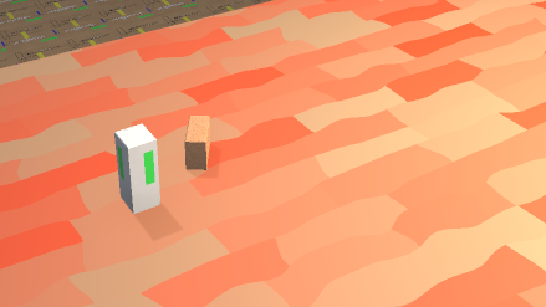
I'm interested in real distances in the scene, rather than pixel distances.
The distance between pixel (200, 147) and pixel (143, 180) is 9.1cm.
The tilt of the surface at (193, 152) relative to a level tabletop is 90°.
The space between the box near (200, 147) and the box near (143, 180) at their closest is 5.3cm.
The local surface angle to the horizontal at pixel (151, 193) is 90°.
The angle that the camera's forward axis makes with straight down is 54°.
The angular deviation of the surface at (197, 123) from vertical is 90°.
